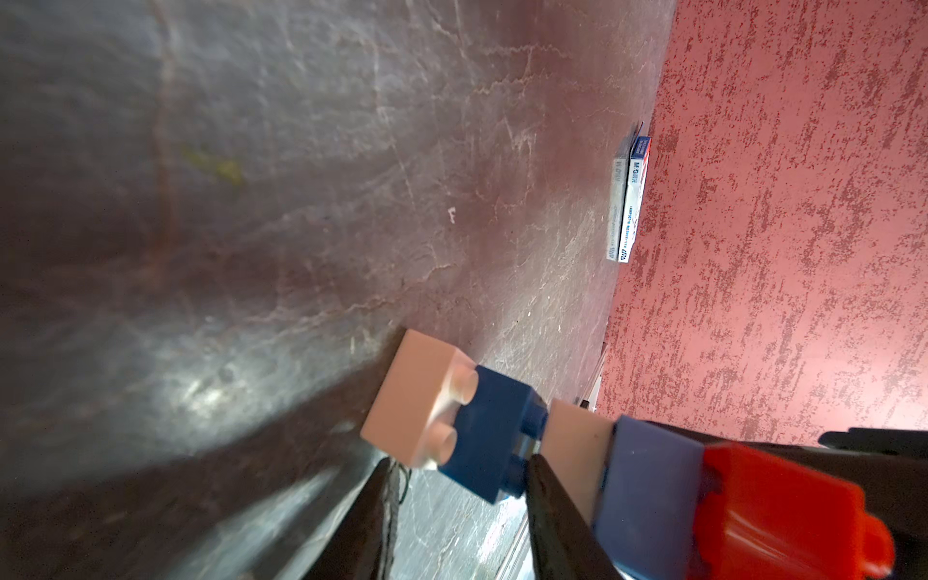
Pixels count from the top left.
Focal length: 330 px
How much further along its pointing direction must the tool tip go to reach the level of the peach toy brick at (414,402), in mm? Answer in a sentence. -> The forward offset of the peach toy brick at (414,402) from the gripper's fingertips along the gripper's axis is 5 mm.
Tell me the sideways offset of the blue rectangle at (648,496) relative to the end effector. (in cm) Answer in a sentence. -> The left-right offset of the blue rectangle at (648,496) with respect to the end effector is 4.6 cm to the right.
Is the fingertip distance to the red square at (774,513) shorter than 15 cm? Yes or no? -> yes
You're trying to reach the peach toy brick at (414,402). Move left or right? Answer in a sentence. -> In this image, the peach toy brick at (414,402) sits on the gripper's left.
